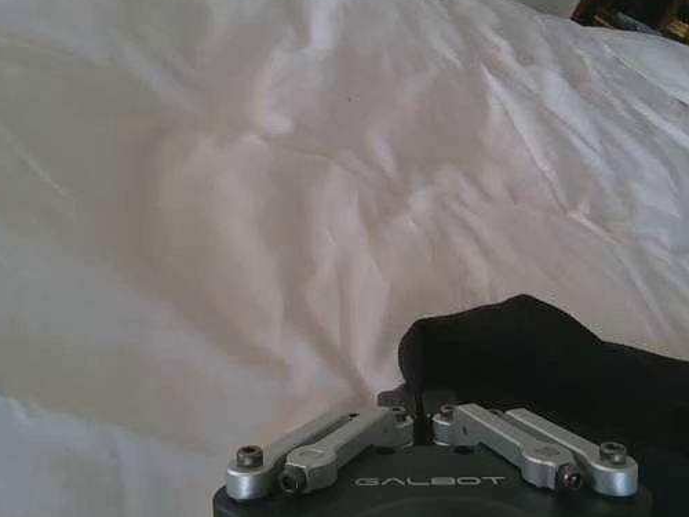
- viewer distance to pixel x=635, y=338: 29.9cm
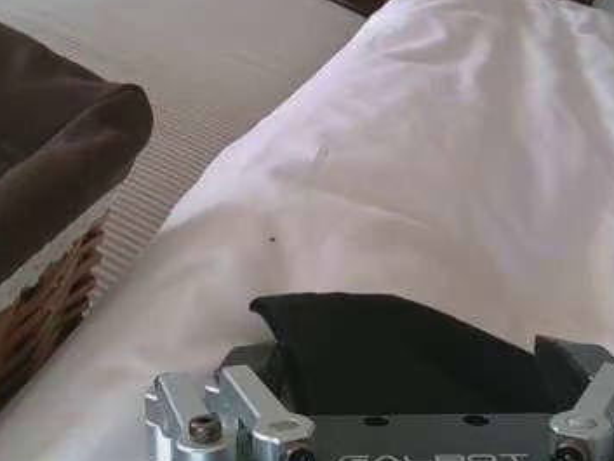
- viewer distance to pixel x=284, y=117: 40.2cm
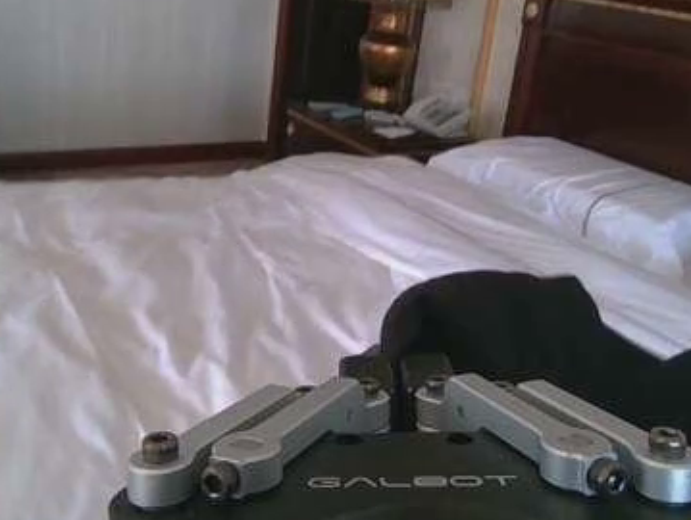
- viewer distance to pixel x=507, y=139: 223.3cm
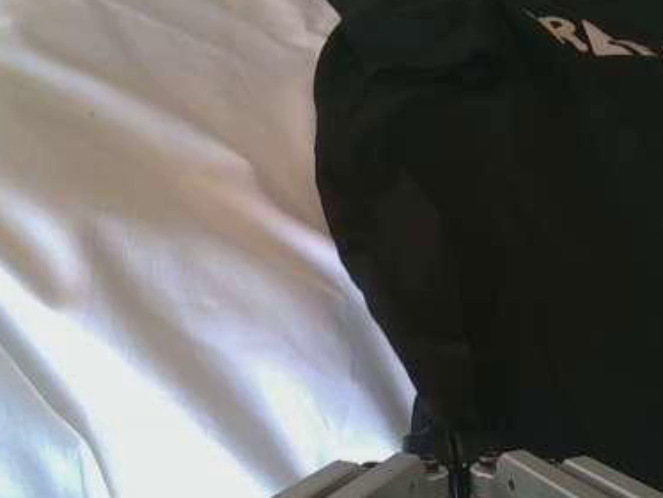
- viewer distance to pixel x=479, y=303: 32.3cm
